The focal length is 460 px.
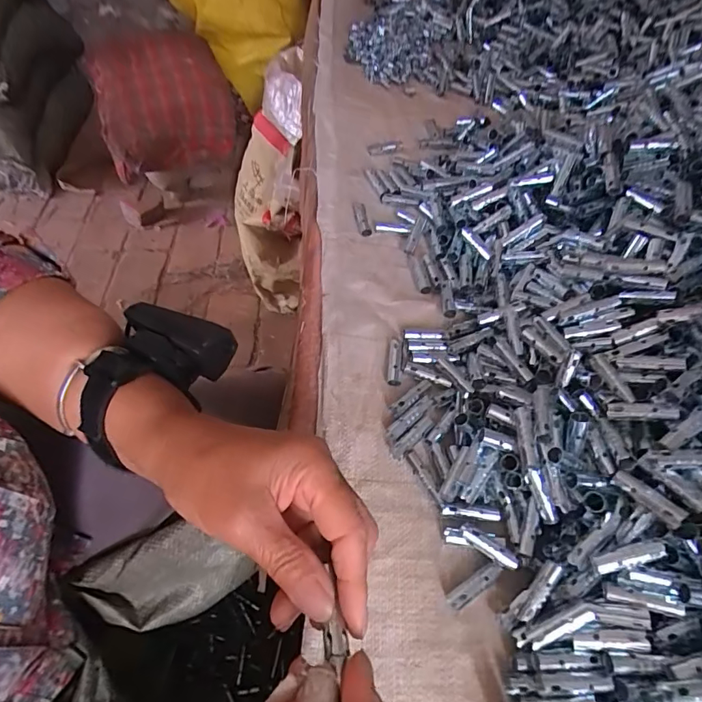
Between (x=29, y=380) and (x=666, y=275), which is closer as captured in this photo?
(x=29, y=380)

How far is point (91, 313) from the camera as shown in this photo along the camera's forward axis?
0.943 ft

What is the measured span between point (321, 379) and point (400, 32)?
1.714ft

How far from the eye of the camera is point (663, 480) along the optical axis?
26.6 cm

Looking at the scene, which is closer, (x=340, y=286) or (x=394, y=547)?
(x=394, y=547)

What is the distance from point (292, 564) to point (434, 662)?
0.132m

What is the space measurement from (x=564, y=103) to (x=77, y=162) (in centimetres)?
104.0

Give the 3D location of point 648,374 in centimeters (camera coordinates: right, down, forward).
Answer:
(19.8, 1.6, 30.5)

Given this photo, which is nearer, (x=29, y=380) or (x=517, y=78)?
(x=29, y=380)

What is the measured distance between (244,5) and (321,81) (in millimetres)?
360

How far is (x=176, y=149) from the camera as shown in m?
0.901

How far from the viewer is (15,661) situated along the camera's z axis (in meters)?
0.238

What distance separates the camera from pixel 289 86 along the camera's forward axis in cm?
71.5

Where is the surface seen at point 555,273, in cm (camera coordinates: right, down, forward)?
(17.0, -6.4, 38.2)

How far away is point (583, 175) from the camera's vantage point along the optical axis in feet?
1.334

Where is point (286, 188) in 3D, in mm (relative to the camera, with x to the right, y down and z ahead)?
(-97, -246, 695)

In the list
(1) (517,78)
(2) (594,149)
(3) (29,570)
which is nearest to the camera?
(3) (29,570)

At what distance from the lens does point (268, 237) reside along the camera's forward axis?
85.4 centimetres

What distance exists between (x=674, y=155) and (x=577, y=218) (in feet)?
0.273

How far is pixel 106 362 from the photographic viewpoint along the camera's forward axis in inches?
9.78

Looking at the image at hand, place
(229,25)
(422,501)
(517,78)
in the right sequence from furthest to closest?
(229,25), (517,78), (422,501)

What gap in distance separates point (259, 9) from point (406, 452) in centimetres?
83.7

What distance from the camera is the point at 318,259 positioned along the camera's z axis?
42.9cm
